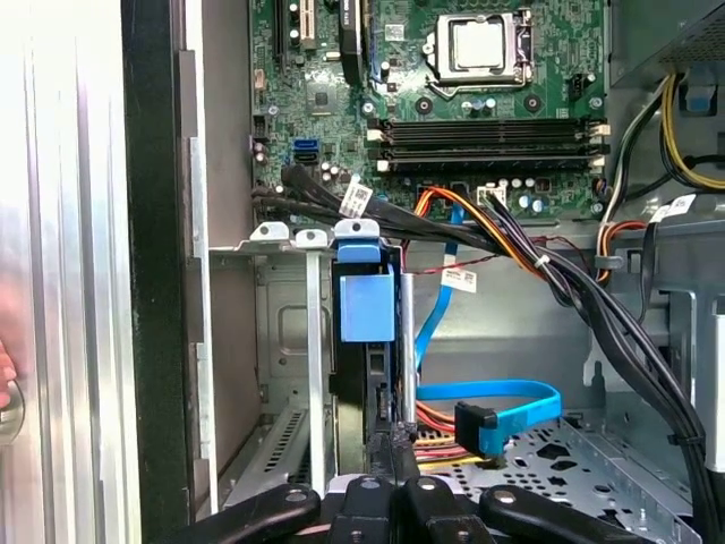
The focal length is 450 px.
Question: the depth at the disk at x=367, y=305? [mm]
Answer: 176

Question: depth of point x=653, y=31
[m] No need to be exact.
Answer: 0.27

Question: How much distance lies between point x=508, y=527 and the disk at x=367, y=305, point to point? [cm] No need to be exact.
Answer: 9

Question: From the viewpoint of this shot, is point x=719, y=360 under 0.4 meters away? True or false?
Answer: True.

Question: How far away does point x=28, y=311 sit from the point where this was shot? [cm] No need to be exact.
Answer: 34

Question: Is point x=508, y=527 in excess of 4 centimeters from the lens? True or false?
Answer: True.

